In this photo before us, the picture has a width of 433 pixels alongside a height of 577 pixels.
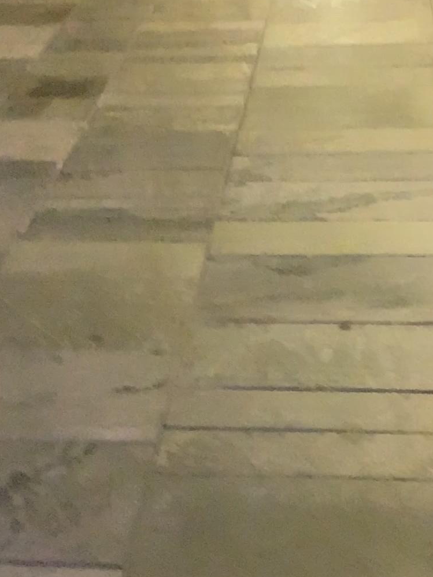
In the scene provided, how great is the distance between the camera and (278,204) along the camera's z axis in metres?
2.23

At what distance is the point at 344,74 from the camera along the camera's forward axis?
2.89m

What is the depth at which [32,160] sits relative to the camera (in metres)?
2.52

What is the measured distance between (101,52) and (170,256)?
1.38m

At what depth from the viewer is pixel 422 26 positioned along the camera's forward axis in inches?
127

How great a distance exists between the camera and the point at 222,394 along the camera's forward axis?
5.48 ft

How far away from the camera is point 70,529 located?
1.44 metres

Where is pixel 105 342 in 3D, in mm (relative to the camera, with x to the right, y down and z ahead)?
(-215, 106, 1819)

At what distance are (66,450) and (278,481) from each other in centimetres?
37

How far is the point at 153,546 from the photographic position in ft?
4.58

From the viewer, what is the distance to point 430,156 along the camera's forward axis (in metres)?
2.39

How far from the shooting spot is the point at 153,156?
2.50 metres

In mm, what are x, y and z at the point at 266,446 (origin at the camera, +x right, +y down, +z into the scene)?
(83, 265, 1551)

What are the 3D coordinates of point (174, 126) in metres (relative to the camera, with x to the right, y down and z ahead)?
(-0.12, -0.46, 2.65)
